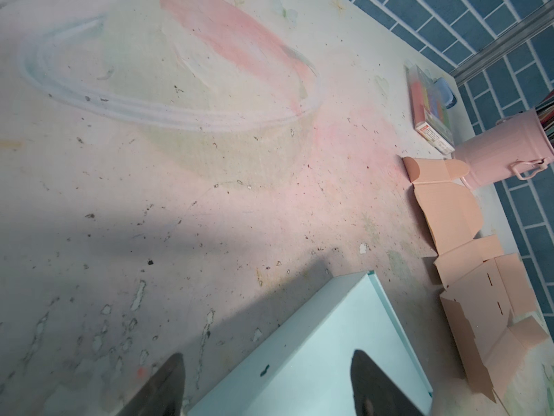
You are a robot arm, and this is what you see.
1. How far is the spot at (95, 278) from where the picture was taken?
Roughly 12.4cm from the viewpoint.
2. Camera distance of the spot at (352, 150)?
The depth is 30.4cm.
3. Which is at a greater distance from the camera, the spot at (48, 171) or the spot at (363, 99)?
That's the spot at (363, 99).
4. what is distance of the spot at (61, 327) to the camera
Roughly 11.0cm.
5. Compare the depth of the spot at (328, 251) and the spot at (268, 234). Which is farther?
The spot at (328, 251) lies farther out.
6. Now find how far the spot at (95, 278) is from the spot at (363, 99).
Straight line: 37.9cm.
